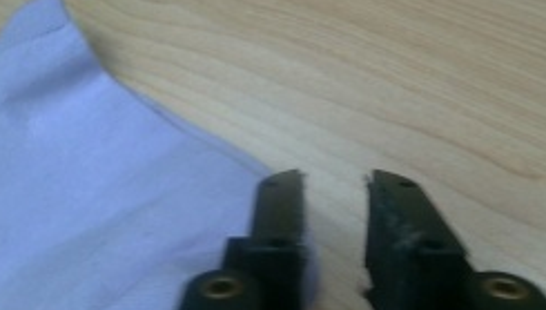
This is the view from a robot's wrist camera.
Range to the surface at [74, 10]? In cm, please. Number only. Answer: 21.3
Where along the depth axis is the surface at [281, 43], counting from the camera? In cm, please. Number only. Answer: 19.0
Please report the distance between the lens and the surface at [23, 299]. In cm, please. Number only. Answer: 14.4
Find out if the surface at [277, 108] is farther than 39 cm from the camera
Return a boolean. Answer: false
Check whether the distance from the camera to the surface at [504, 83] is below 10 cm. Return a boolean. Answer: false
